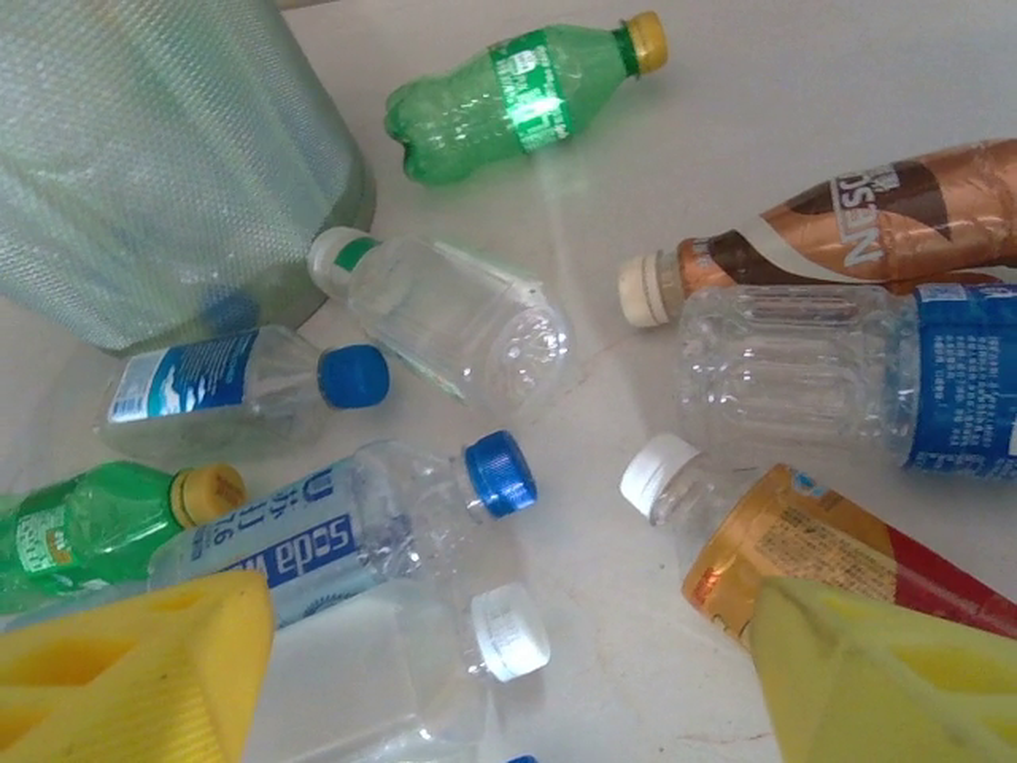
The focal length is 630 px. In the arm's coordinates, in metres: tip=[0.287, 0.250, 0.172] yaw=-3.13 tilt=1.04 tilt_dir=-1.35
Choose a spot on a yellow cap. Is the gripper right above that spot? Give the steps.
Yellow cap: at (207, 493)
Going straight down, the gripper lands at: (658, 688)
Error right in the image ≈ -0.188 m
Error up in the image ≈ 0.080 m
Image right, in the arm's axes = (cos(yaw), sin(yaw)) = (cos(-3.13), sin(-3.13)) = (-1.000, -0.012)
Image up, in the arm's axes = (-sin(yaw), cos(yaw)) = (0.012, -1.000)
Move = error right · image right + error up · image up = -0.188 · (-1.000, -0.012) + 0.080 · (0.012, -1.000) = (0.189, -0.078) m
Target = tip + move = (0.287, 0.250) + (0.189, -0.078) = (0.476, 0.172) m
Length of the move = √(0.189² + (-0.078)²) = 0.204 m
Lined up (within 0.02 m)? 0.204 ≥ 0.02, so no
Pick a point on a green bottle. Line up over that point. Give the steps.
Green bottle: at (534, 88)
Going straight down, the gripper lands at: (658, 688)
Error right in the image ≈ -0.026 m
Error up in the image ≈ 0.284 m
Image right, in the arm's axes = (cos(yaw), sin(yaw)) = (cos(-3.13), sin(-3.13)) = (-1.000, -0.012)
Image up, in the arm's axes = (-sin(yaw), cos(yaw)) = (0.012, -1.000)
Move = error right · image right + error up · image up = -0.026 · (-1.000, -0.012) + 0.284 · (0.012, -1.000) = (0.029, -0.284) m
Target = tip + move = (0.287, 0.250) + (0.029, -0.284) = (0.316, -0.034) m
Length of the move = √(0.029² + (-0.284)²) = 0.285 m
Already lined up (within 0.02 m)? 0.285 ≥ 0.02, so no
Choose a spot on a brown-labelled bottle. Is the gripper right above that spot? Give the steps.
Brown-labelled bottle: at (927, 218)
Going straight down, the gripper lands at: (658, 688)
Error right in the image ≈ 0.116 m
Error up in the image ≈ 0.139 m
Image right, in the arm's axes = (cos(yaw), sin(yaw)) = (cos(-3.13), sin(-3.13)) = (-1.000, -0.012)
Image up, in the arm's axes = (-sin(yaw), cos(yaw)) = (0.012, -1.000)
Move = error right · image right + error up · image up = 0.116 · (-1.000, -0.012) + 0.139 · (0.012, -1.000) = (-0.114, -0.140) m
Target = tip + move = (0.287, 0.250) + (-0.114, -0.140) = (0.173, 0.110) m
Length of the move = √((-0.114)² + (-0.140)²) = 0.181 m
Lined up (within 0.02 m)? 0.181 ≥ 0.02, so no
